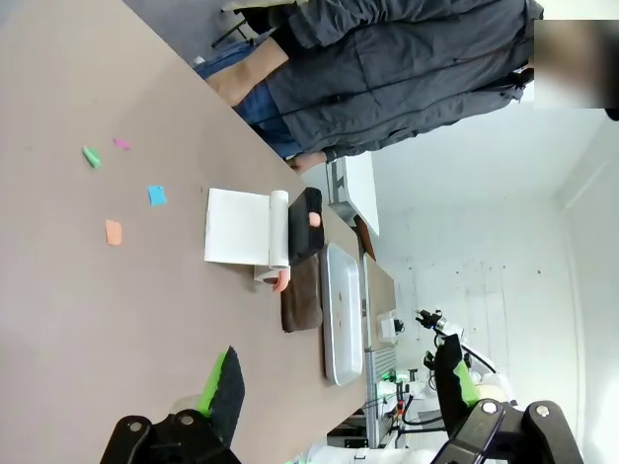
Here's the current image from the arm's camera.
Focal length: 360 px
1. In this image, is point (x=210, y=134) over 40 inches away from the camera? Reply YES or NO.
NO
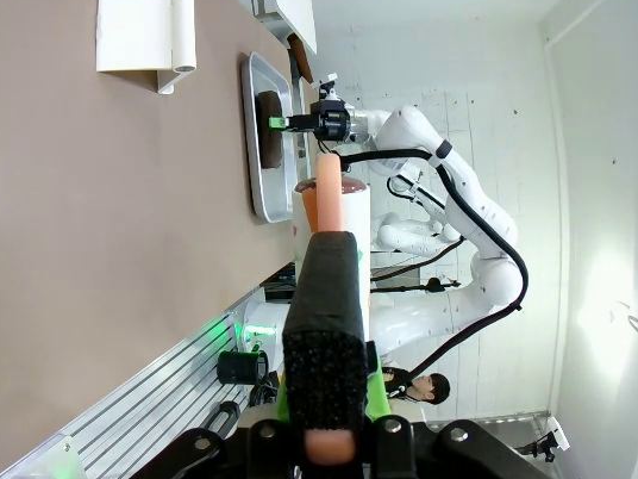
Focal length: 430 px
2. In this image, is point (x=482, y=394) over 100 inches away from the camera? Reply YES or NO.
YES
